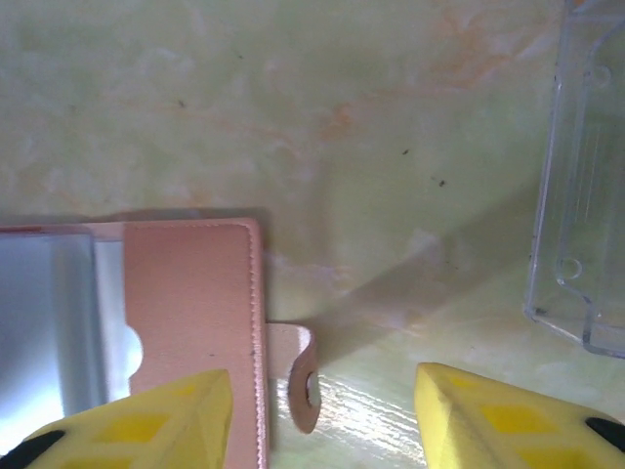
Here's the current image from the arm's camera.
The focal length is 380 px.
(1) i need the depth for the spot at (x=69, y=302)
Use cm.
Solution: 16.2 centimeters
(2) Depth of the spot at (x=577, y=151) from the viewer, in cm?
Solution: 12.4 centimeters
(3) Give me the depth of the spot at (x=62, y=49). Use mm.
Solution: 165 millimeters
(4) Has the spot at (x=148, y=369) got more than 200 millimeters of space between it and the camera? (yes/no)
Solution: No
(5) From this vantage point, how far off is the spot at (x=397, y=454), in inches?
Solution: 5.6 inches
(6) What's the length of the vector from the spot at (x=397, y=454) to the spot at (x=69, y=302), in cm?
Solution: 14.8 centimeters
